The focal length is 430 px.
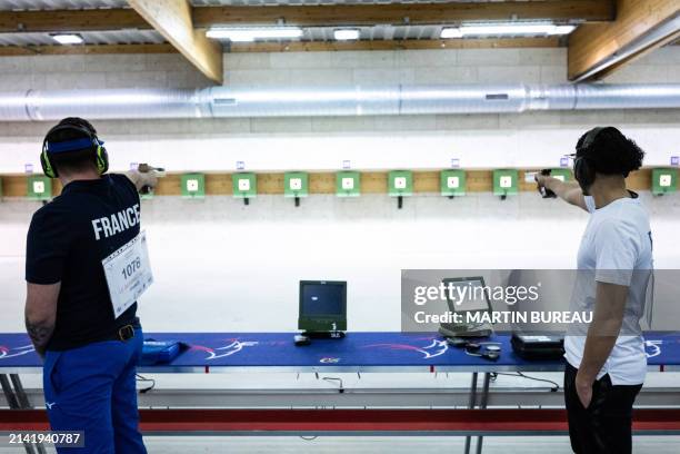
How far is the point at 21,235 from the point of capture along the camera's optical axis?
759 centimetres

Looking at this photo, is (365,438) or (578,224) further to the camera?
(578,224)

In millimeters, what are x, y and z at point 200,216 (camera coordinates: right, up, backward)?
(-2405, 182, -7430)

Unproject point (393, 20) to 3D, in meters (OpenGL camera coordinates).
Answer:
(0.67, 2.55, -5.32)

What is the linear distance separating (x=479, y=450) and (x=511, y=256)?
521cm

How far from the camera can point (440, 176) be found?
7.21 meters

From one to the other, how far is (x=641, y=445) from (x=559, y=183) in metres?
1.71

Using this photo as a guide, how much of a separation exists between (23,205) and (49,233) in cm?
766

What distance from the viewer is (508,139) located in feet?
22.3

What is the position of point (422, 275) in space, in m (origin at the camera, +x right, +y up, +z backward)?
(1.31, -0.76, -6.81)

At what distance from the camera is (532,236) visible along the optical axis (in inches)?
288

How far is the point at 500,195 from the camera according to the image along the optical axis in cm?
726

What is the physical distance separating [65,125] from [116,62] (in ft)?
21.0

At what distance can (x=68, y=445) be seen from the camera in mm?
1473

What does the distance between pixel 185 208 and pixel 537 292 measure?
223 inches

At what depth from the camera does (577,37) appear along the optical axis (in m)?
6.39

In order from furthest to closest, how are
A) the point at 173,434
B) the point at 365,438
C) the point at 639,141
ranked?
the point at 639,141 → the point at 365,438 → the point at 173,434

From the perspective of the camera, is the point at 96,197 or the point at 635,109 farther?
the point at 635,109

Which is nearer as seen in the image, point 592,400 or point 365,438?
point 592,400

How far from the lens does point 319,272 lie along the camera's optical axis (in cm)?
667

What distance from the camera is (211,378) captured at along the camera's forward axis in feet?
11.9

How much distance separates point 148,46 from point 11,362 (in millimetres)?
5971

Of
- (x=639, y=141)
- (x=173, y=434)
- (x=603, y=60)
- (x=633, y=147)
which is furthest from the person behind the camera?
(x=639, y=141)
